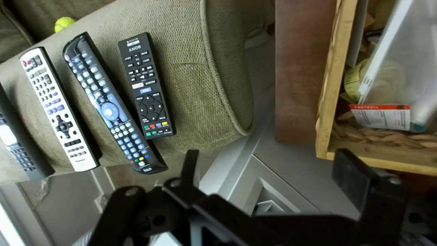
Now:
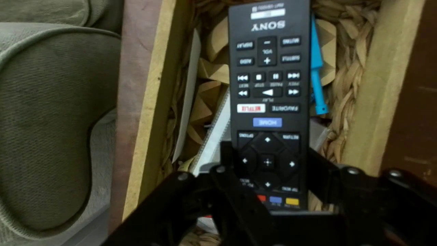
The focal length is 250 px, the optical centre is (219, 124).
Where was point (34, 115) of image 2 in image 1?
[228, 48]
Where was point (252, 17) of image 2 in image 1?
out of view
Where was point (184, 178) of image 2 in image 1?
on the gripper
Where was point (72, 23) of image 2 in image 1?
out of view
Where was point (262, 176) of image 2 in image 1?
out of view
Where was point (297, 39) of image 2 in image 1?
out of view
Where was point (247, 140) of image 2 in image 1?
out of view
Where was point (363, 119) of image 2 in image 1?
out of view
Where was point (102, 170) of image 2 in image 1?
[255, 89]
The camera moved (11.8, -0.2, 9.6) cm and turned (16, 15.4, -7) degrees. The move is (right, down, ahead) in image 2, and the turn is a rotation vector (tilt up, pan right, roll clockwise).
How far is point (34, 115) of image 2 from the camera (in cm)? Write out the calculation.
Match in image 1: (228, 48)
Lens distortion: small
Corrected for the turn = (228, 48) rotated by (-16, -15.4, 7) degrees = (165, 117)
Disparity in x = 165 - 34 = 131 px
Pixels from centre = 165 - 219 = -54 px
Depth = (focal length · move right - pixels from centre · move ahead) / disparity = (250 · 11.8 - (-54) · 9.6) / 131 = (2950 - (-518.4)) / 131 = 3468.4 / 131 = 26.5 cm
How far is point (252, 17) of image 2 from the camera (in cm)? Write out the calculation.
Match in image 1: out of view, so can't triangulate
Estimated depth ≈ 14.0 cm
